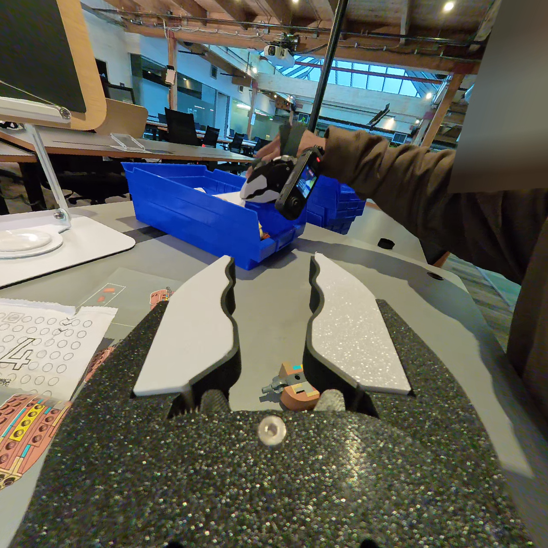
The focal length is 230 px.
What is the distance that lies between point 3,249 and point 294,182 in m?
0.384

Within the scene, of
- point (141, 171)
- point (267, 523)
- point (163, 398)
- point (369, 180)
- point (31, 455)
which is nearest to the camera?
point (267, 523)

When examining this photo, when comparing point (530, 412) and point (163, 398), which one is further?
point (530, 412)

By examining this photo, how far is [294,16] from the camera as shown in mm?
4997

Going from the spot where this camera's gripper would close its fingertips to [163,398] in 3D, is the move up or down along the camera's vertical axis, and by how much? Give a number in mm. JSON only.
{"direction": "down", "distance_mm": 42}

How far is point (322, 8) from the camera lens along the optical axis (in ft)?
14.402

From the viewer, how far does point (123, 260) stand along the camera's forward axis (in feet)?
1.074

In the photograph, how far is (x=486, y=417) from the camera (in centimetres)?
23.1

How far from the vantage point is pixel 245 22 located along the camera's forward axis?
4827mm

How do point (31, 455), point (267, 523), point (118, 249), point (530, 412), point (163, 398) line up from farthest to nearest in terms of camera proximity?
point (118, 249)
point (530, 412)
point (31, 455)
point (163, 398)
point (267, 523)

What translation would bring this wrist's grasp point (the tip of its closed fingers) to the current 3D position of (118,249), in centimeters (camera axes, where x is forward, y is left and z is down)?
(19.9, 23.2, -2.8)

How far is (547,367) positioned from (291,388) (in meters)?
0.284

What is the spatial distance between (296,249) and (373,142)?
24.7 cm

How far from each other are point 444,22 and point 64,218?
21.733 feet

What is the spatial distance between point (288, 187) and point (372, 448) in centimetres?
36.0

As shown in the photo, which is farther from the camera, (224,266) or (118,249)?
(118,249)

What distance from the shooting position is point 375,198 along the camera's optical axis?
474 mm

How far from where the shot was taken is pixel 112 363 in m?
0.068

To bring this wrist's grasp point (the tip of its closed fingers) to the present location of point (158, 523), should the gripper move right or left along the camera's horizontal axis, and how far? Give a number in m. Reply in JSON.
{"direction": "left", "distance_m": 0.018}

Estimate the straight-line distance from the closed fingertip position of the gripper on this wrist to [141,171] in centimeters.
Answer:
36.3

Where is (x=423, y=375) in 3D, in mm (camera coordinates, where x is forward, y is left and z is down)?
(65, -42, 29)

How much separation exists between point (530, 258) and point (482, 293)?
3.269 m

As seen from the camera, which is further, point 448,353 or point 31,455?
point 448,353

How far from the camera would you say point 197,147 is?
282.0cm

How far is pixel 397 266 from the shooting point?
0.547 metres

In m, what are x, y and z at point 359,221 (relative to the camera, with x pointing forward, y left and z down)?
(1.186, -0.443, -0.270)

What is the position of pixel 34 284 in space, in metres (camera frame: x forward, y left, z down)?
(0.253, 0.264, 0.011)
